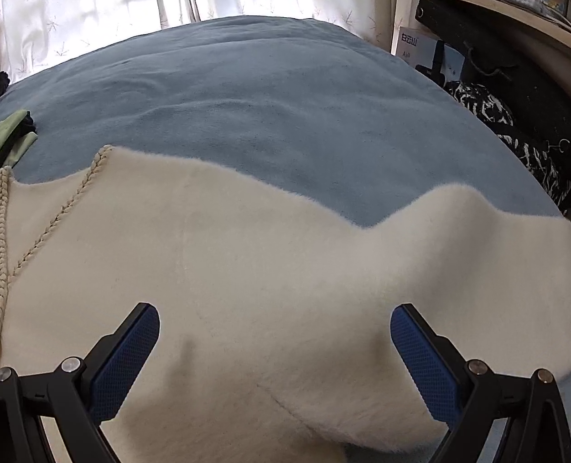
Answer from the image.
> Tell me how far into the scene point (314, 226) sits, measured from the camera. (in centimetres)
about 20.7 cm
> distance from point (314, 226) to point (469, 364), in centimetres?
about 15.2 cm
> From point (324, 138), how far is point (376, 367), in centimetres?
about 24.0 cm
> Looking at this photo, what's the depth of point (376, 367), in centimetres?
about 12.9 cm
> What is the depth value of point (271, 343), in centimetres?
about 14.2 cm
